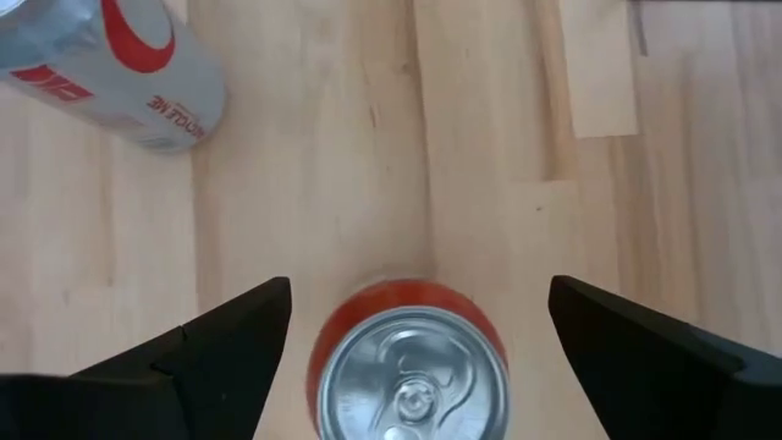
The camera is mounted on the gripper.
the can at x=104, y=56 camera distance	13.5 cm
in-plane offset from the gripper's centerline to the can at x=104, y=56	left by 10.8 cm, up by 6.2 cm
